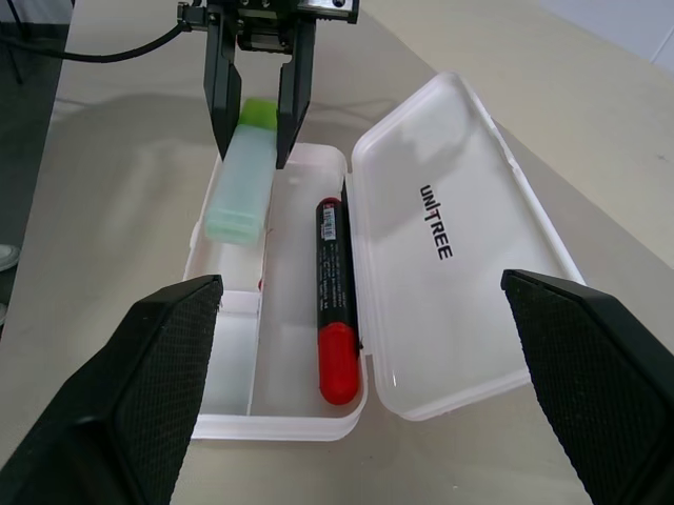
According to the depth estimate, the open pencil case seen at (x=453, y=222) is 8.4 in from the camera.
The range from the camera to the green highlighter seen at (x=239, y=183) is 7.7 in.
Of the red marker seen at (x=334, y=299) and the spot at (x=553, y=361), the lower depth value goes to the spot at (x=553, y=361).
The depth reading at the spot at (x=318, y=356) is 8.3 in.
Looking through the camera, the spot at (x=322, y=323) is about 8.6 in away.
